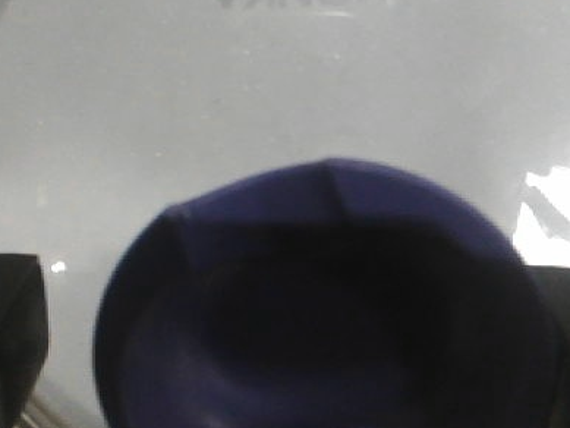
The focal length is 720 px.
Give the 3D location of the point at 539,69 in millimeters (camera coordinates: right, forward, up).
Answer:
(51, 142, 29)

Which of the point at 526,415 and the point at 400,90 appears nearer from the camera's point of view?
the point at 526,415

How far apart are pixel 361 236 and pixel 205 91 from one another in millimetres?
62

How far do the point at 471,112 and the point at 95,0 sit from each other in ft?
0.260

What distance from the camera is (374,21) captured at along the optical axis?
0.139 meters

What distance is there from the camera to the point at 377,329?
4.29 inches

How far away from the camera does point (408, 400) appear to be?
111 millimetres

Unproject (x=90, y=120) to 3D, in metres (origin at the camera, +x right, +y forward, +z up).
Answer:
(-0.042, 0.152, 0.020)

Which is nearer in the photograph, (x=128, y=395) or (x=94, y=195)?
(x=128, y=395)

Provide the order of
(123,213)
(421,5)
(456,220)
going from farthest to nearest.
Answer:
1. (123,213)
2. (421,5)
3. (456,220)

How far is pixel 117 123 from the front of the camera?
0.151 m

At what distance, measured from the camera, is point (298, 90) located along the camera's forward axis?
145 millimetres

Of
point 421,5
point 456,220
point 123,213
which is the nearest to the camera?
point 456,220

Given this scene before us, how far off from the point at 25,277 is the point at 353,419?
0.052 m

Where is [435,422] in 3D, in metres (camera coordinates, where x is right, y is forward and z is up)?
(0.022, 0.109, -0.030)

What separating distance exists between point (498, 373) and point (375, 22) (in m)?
0.071

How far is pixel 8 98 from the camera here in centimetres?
15.1

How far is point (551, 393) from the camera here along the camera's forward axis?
0.318ft

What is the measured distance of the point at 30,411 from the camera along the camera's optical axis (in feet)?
0.570

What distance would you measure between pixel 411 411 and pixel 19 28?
105mm

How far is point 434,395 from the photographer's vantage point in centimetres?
10.9

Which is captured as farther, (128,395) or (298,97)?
(298,97)

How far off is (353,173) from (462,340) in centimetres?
3.0
